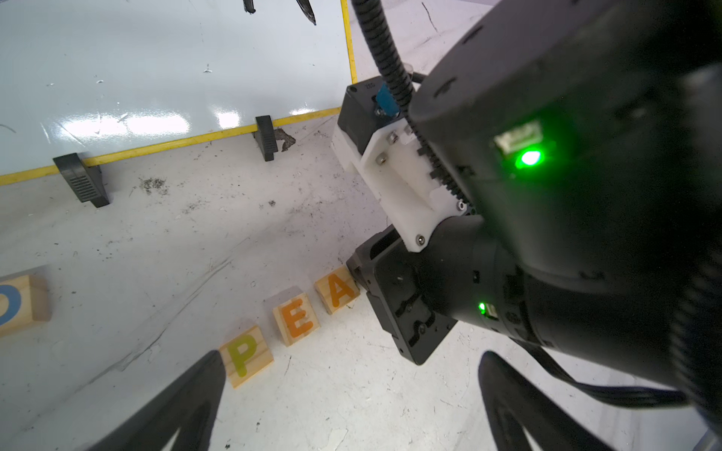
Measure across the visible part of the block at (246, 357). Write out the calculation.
True span ≈ 2.8 cm
Edge pixels: (234, 338), (256, 373)
Apparent span = √((256 − 234)² + (373 − 338)²) = 41 px
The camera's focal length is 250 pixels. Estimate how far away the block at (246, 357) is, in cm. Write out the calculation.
Distance from the camera = focal length × true span / apparent span = 250 × 2.8 / 41 = 17.1 cm
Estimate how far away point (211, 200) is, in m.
0.23
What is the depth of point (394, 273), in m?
0.14
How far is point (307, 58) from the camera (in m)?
0.24
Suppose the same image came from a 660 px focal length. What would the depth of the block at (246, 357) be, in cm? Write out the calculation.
Distance from the camera = focal length × true span / apparent span = 660 × 2.8 / 41 = 45.1 cm
